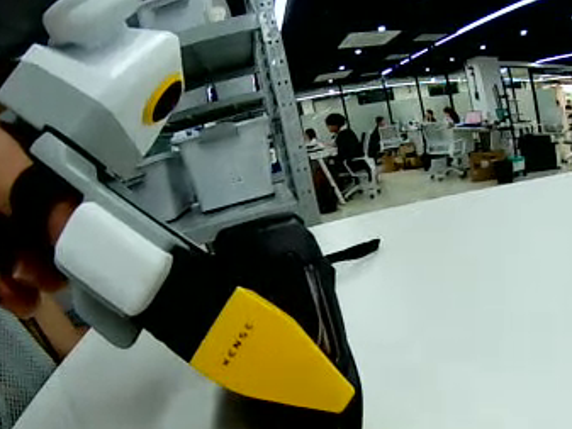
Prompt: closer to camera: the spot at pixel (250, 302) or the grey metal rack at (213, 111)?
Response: Between the spot at pixel (250, 302) and the grey metal rack at (213, 111), the one closer to the camera is the spot at pixel (250, 302).

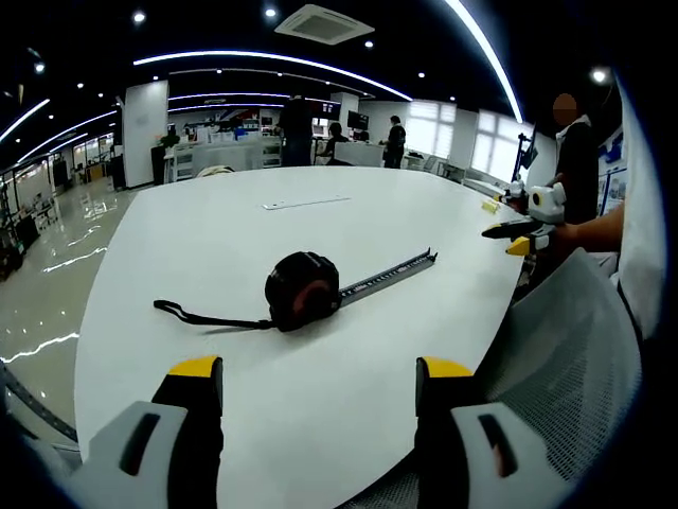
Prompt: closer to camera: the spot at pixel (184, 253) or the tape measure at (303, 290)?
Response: Between the spot at pixel (184, 253) and the tape measure at (303, 290), the one closer to the camera is the tape measure at (303, 290).

